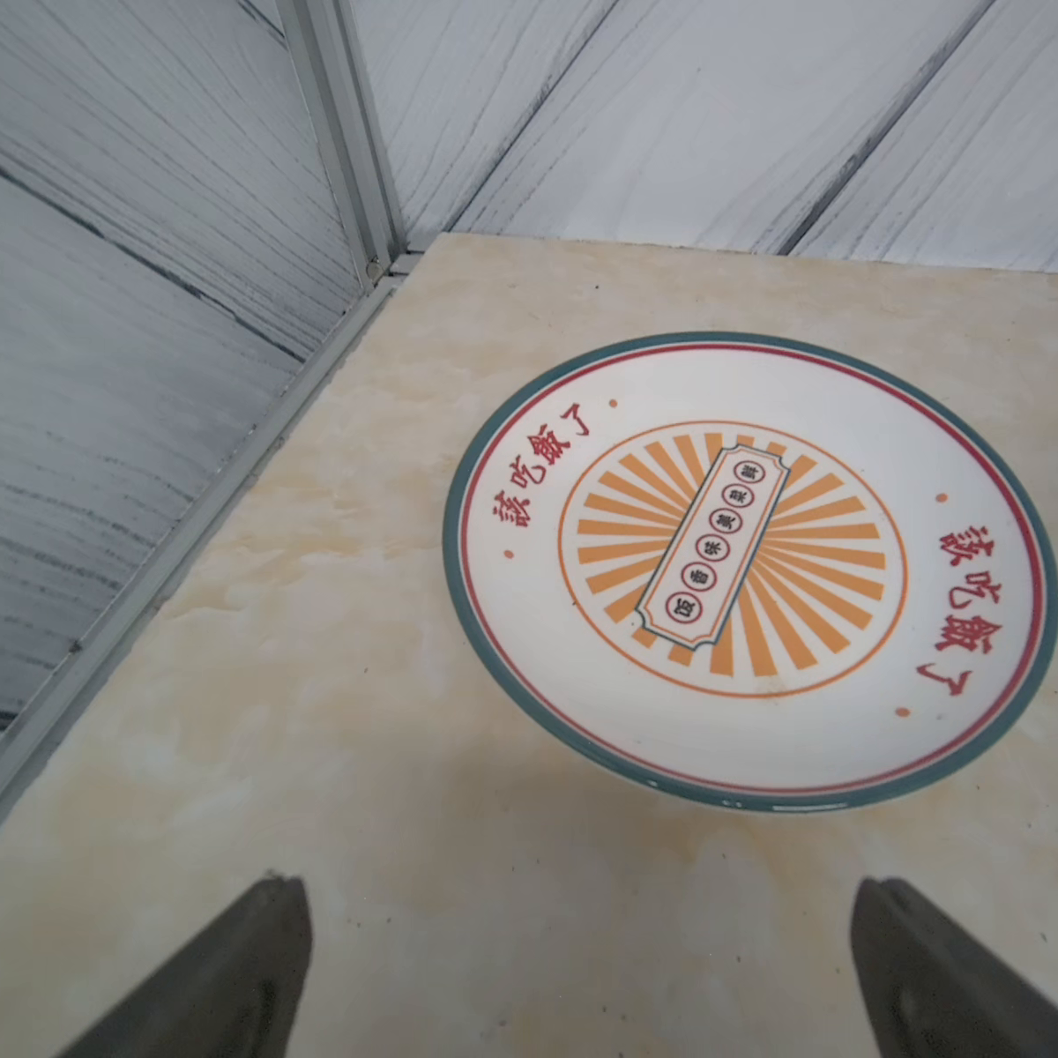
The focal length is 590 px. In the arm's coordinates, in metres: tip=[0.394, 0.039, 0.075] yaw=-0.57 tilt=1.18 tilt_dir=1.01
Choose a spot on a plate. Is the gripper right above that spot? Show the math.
Plate: at (755, 575)
Where the gripper would land: (564, 956)
Offset right in the picture ≈ 0.064 m
Offset up in the picture ≈ 0.100 m
Picture right, in the arm's axes = (cos(yaw), sin(yaw)) = (cos(-0.57), sin(-0.57)) = (0.842, -0.540)
Picture up, in the arm's axes = (-sin(yaw), cos(yaw)) = (0.540, 0.842)
Move = offset right × picture right + offset up × picture up = 0.064 × (0.842, -0.540) + 0.100 × (0.540, 0.842) = (0.108, 0.050) m
Goal = tip + move = (0.394, 0.039) + (0.108, 0.050) = (0.502, 0.089) m
Distance to move = √(0.108² + 0.050²) = 0.119 m
Lined up (within 0.02 m)? 0.119 ≥ 0.02, so no
